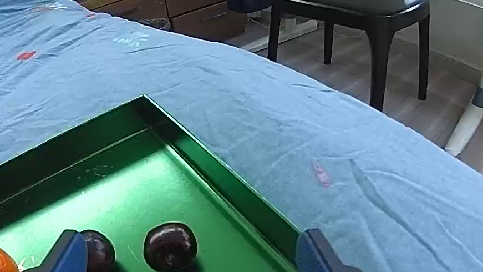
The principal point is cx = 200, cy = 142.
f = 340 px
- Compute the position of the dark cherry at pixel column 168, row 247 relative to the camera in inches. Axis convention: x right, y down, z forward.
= (-0.5, 2.2, 6.9)
